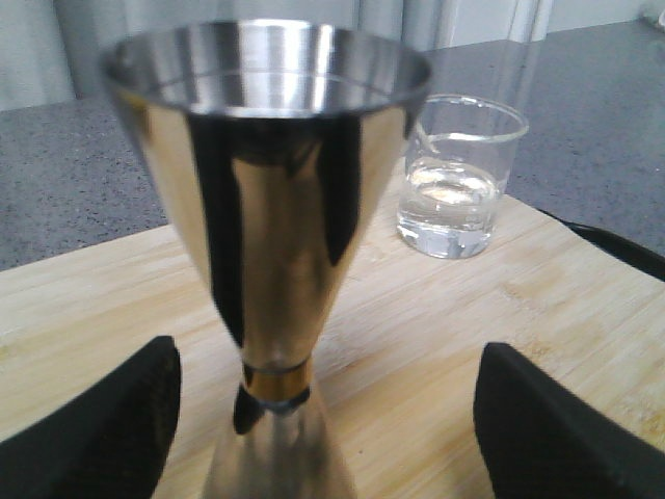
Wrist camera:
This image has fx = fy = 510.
distance gripper fingertips→the jigger at (273, 250)? Answer in a sentence.
The jigger at (273, 250) lies roughly 54 mm from the fingertips.
